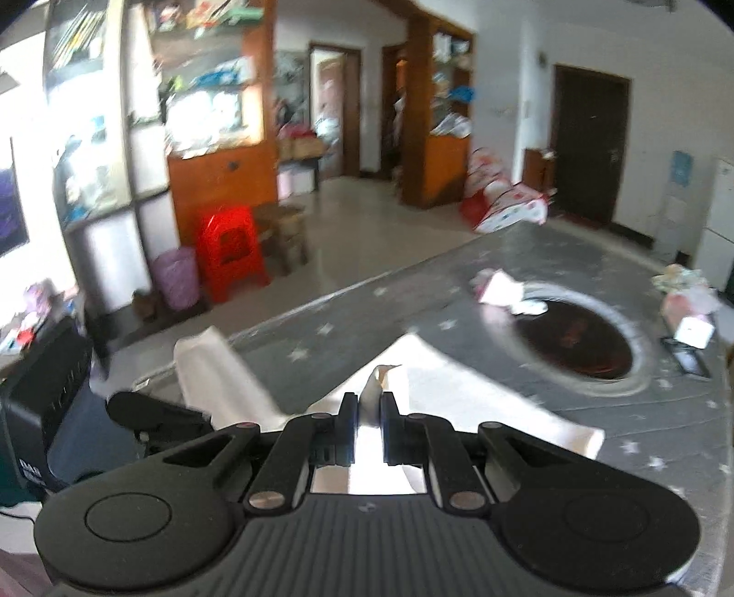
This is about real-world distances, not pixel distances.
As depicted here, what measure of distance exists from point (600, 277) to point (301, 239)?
1815mm

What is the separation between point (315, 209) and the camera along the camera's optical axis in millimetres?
3409

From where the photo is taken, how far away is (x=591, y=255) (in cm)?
78.9

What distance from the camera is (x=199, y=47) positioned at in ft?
4.971

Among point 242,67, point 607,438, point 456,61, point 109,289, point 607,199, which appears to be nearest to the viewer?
point 607,438

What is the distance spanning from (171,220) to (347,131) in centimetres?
355.3

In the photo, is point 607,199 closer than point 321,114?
Yes

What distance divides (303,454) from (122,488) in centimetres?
4.3

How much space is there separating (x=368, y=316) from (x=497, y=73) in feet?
12.524

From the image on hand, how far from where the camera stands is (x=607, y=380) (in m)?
0.393

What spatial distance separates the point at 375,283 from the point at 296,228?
1609mm

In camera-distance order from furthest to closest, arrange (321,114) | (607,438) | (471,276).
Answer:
(321,114) > (471,276) > (607,438)

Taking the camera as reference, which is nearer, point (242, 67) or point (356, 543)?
point (356, 543)

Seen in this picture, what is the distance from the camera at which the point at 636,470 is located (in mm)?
264

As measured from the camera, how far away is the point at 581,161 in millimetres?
3362

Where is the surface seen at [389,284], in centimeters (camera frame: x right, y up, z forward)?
(4.2, 6.0, 61.2)

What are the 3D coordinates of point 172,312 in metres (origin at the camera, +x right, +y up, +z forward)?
(-1.045, 0.031, 1.627)

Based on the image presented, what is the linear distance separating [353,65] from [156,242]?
3.953m

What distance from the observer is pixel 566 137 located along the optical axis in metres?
3.360

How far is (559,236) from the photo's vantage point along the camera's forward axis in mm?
898

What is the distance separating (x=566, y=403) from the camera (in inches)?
14.27

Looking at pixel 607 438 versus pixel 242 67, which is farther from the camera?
pixel 242 67

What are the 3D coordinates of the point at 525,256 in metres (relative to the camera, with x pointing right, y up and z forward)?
(0.384, 0.150, 0.751)
